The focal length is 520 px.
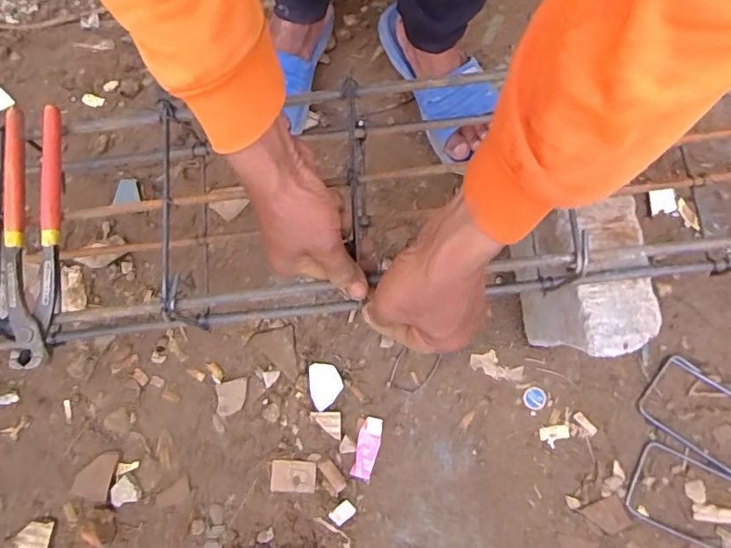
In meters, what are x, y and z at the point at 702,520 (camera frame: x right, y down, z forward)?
(0.398, 0.291, 0.607)

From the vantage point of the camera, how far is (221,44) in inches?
11.02

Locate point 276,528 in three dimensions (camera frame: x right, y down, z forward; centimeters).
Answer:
(-10.7, 30.5, 62.1)

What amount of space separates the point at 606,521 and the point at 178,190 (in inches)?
27.38

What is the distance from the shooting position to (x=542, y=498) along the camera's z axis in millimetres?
620

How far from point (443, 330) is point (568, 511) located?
1.337 ft

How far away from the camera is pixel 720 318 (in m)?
0.666

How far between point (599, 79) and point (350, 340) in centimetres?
49.5

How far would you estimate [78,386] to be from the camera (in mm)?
659

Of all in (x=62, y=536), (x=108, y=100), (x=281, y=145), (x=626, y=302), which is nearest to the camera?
(x=281, y=145)

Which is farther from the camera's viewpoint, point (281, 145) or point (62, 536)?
point (62, 536)

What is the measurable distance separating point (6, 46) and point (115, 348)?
49.4 cm

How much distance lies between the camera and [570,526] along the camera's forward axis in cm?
61.3

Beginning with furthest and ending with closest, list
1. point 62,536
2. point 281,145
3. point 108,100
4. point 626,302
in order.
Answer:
1. point 108,100
2. point 62,536
3. point 626,302
4. point 281,145

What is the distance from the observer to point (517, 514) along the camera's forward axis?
24.22 inches

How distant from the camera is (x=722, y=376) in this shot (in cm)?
64.6

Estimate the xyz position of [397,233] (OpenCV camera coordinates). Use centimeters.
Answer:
(4.3, -5.6, 70.5)

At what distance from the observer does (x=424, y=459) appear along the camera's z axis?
0.632 m

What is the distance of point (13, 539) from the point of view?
0.608 meters

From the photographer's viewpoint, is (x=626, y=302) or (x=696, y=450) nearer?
(x=626, y=302)

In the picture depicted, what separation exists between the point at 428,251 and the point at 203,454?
1.516 feet

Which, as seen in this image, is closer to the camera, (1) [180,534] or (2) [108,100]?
(1) [180,534]

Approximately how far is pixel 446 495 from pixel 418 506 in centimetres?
3.6
